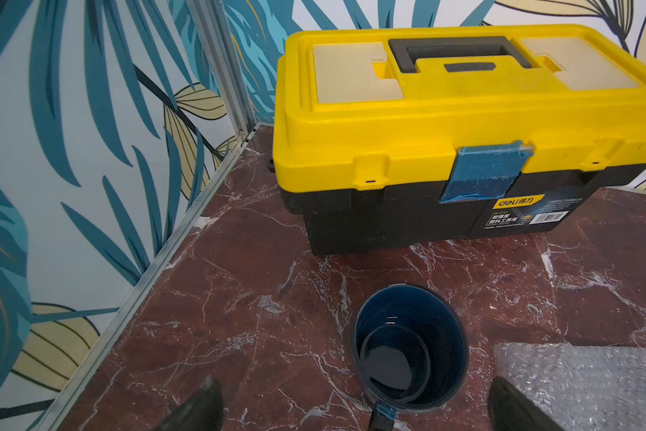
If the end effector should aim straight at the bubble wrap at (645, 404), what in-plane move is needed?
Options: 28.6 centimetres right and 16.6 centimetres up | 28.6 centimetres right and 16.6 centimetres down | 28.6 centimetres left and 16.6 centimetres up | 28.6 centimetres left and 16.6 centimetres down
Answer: 28.6 centimetres right and 16.6 centimetres down
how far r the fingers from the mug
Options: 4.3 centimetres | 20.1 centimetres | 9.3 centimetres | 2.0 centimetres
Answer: 20.1 centimetres
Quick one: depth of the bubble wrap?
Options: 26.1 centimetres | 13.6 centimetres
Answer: 26.1 centimetres
